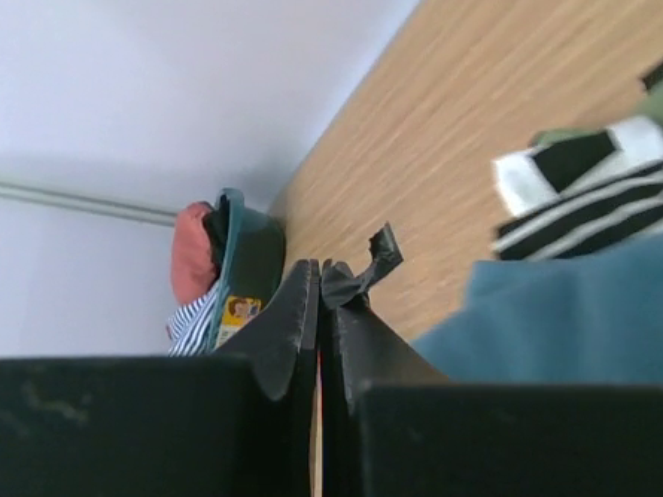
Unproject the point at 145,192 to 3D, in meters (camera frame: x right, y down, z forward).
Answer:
(-0.322, -0.097, 1.003)

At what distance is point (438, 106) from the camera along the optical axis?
17.30 inches

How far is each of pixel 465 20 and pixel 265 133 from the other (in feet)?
1.328

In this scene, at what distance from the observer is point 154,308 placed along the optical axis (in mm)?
1038

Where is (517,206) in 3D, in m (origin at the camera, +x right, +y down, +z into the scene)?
(0.072, -0.017, 0.225)

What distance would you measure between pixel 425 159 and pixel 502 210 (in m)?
0.119

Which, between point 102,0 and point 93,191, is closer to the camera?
point 102,0

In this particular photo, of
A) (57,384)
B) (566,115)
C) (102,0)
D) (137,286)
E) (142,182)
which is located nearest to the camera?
(57,384)

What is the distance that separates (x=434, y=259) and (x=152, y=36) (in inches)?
16.11

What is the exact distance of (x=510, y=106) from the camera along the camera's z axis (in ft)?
1.151

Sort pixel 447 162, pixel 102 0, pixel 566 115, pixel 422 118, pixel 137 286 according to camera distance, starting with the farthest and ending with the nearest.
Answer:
pixel 137 286 → pixel 102 0 → pixel 422 118 → pixel 447 162 → pixel 566 115

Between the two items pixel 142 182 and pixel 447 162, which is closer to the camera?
pixel 447 162

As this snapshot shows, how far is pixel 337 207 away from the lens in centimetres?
62.9

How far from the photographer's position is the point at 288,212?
0.827 metres

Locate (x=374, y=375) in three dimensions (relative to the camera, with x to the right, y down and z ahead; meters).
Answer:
(0.006, 0.017, 0.079)

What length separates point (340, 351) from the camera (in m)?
0.088

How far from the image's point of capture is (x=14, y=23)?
609 mm

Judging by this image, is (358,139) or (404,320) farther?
(358,139)

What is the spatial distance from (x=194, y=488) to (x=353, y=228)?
21.38 inches

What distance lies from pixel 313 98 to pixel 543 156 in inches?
20.29

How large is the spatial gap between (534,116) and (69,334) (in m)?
0.880

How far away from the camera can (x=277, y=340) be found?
9.3 centimetres

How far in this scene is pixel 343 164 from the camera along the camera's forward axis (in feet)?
2.082
